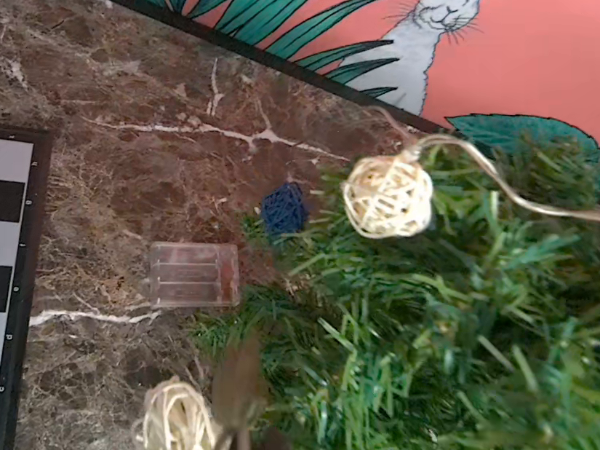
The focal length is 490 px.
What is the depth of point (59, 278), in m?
0.399
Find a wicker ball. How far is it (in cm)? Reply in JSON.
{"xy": [388, 190], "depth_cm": 17.3}
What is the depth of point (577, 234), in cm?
18.0
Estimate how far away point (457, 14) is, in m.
0.531
